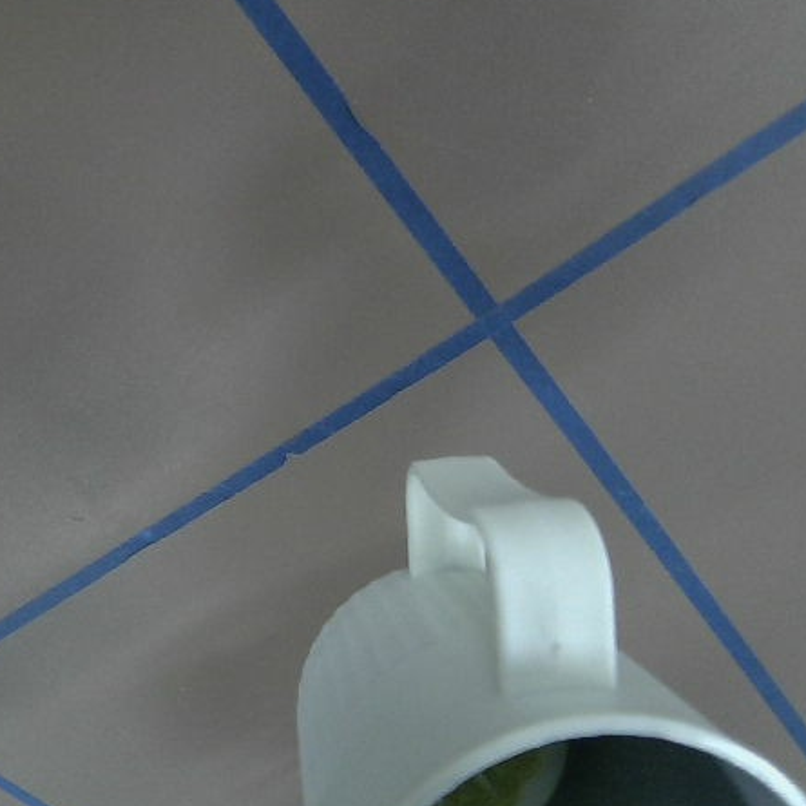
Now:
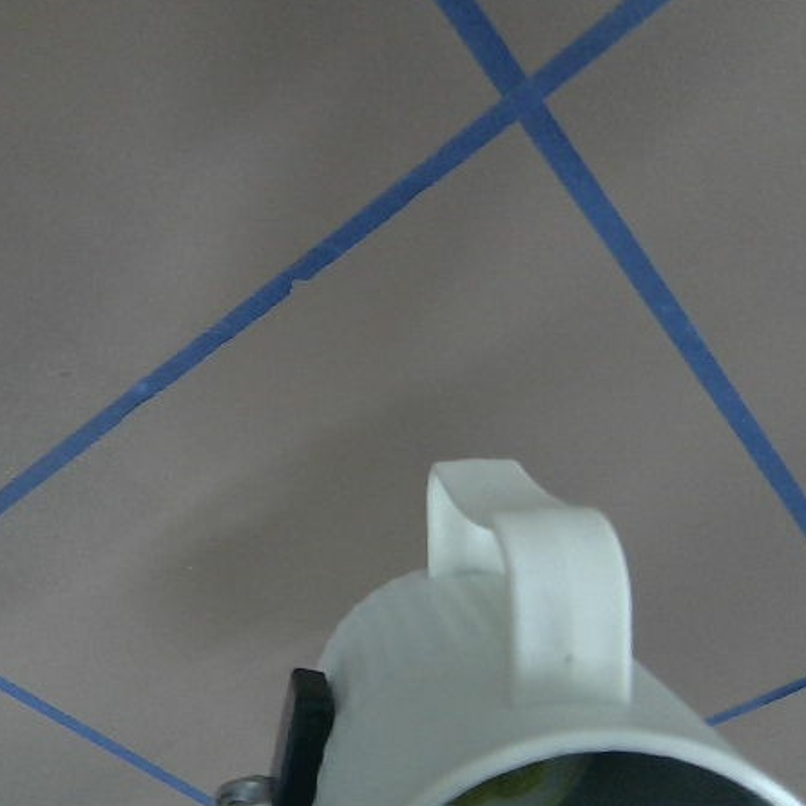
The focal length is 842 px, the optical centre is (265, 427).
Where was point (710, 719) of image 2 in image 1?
out of view
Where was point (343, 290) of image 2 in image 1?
[332, 464]
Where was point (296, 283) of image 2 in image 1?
[290, 456]
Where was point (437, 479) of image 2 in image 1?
moved
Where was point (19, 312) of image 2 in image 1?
[41, 467]
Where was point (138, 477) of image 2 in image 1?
[139, 608]
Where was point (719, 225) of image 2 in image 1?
[670, 428]
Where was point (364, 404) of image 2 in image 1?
[348, 558]
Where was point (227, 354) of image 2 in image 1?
[225, 510]
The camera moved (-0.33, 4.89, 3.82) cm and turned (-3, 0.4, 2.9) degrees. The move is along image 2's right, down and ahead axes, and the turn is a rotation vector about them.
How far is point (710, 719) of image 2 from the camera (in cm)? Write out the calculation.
Match in image 1: out of view, so can't triangulate
Depth ≈ 50.0 cm
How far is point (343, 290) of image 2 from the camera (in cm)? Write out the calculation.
Match in image 1: (332, 464)
Lens distortion: small
Without the rotation = (332, 464) rotated by (3, -0.4, -2.9) degrees = (327, 417)
Disparity in y = 417 − 290 = 127 px
Pixels from centre = 417 − 427 = -10 px
Depth = (focal length × move down − pixels from centre × move ahead) ÷ disparity = (842 × 4.89 − (-10) × 3.82) ÷ 127 = (4117.38 − (-38.2)) ÷ 127 = 4155.58 ÷ 127 = 32.7 cm
